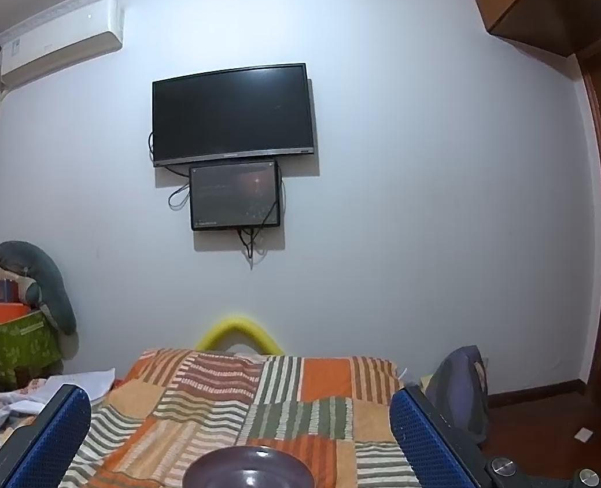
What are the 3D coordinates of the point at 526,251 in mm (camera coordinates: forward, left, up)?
(1607, -1189, 2)

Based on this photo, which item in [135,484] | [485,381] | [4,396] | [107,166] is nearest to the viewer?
[135,484]

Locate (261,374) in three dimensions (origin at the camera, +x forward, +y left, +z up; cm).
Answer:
(83.0, 9.1, -31.7)

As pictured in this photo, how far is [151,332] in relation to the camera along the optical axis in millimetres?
1608

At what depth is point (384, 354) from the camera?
1.621 m

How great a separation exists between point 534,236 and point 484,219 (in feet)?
1.134

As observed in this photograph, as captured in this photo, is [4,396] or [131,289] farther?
[131,289]

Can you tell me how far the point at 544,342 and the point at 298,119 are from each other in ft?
5.739

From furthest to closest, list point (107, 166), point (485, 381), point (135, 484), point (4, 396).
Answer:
point (107, 166)
point (485, 381)
point (4, 396)
point (135, 484)

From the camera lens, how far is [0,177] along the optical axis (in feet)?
5.162

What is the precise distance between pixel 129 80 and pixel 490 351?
2.323 metres

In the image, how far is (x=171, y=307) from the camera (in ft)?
5.268

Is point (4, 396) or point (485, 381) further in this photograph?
point (485, 381)

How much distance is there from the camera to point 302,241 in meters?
1.599

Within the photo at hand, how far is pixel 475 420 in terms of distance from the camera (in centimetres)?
129.6

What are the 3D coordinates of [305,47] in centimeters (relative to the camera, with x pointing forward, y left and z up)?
(157.1, -6.0, 96.3)

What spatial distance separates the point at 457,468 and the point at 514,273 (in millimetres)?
1876

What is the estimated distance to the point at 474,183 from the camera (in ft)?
5.227

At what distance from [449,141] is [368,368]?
124.3 centimetres

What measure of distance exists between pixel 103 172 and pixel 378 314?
1.507 m

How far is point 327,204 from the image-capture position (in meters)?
1.593

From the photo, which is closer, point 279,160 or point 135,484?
point 135,484

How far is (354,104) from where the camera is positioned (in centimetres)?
158.1
